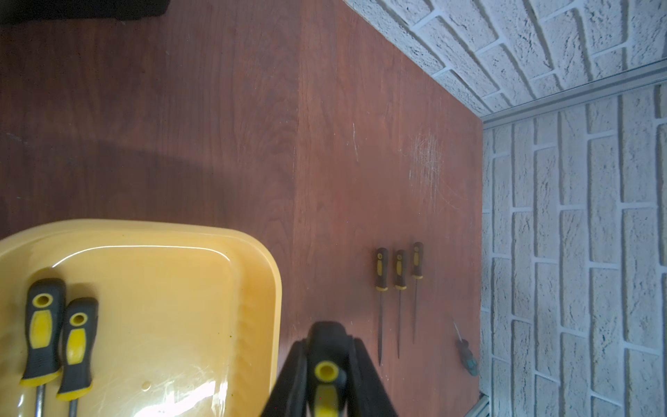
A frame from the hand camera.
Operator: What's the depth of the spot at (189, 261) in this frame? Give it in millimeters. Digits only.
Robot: 209
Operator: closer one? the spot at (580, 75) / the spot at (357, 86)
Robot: spot at (357, 86)
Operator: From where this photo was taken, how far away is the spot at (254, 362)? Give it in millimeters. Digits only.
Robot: 211
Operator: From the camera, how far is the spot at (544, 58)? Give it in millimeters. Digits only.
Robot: 460
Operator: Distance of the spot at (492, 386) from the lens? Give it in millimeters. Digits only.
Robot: 640
